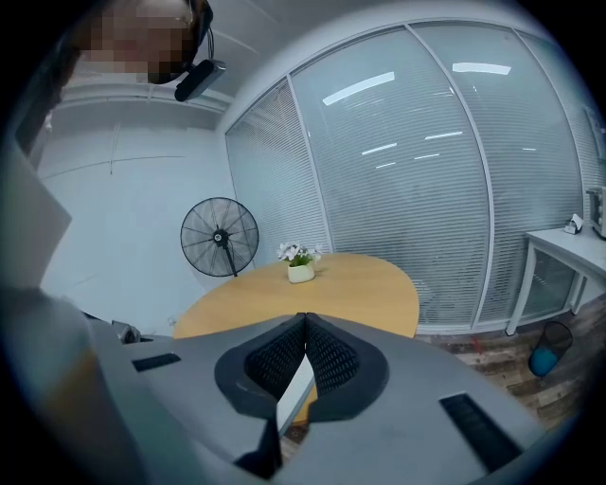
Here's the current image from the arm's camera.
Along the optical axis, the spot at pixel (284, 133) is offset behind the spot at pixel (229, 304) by 49 cm.
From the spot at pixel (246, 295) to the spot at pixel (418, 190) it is 108 cm.
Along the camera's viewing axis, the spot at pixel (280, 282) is 68 cm out.
